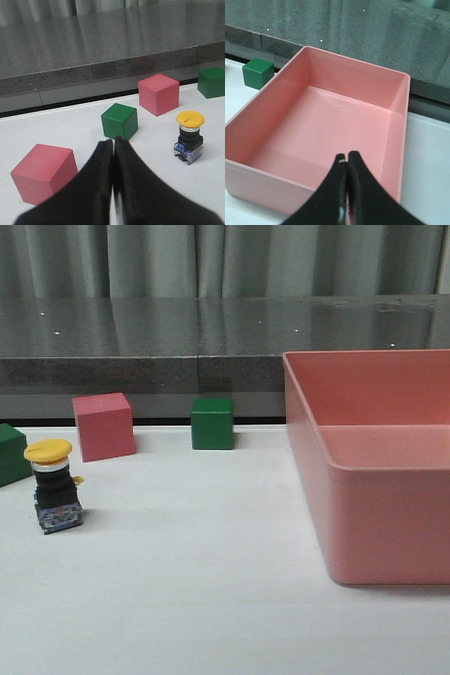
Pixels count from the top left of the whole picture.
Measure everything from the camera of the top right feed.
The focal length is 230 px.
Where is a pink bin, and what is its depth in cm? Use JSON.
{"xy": [292, 185], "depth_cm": 26.2}
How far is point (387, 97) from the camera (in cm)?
52.9
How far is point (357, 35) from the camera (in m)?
0.62
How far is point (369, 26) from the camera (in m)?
0.69
